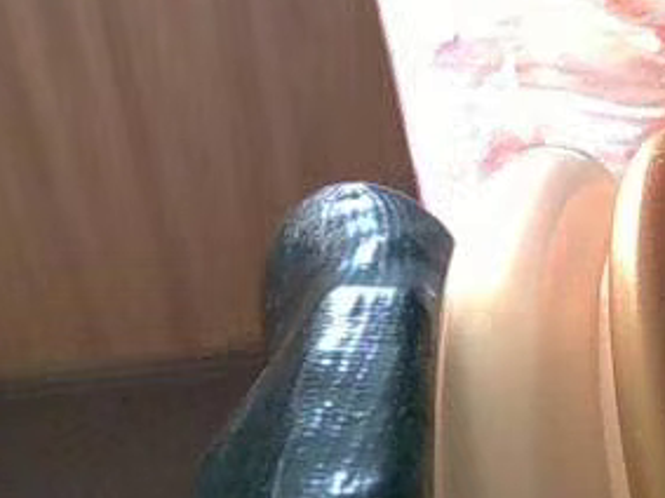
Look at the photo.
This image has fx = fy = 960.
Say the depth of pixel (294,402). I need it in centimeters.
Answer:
7.0 cm
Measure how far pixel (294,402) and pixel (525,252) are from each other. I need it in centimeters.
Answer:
3.0 cm
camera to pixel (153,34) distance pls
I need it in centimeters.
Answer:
118.7 cm
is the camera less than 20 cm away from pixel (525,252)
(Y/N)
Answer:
Y
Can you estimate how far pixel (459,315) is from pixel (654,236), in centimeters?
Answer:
2.0 cm
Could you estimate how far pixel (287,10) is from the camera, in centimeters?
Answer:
117.3 cm
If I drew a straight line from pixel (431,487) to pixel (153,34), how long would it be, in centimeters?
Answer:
117.2 cm
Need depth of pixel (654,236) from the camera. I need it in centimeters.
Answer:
8.4 cm
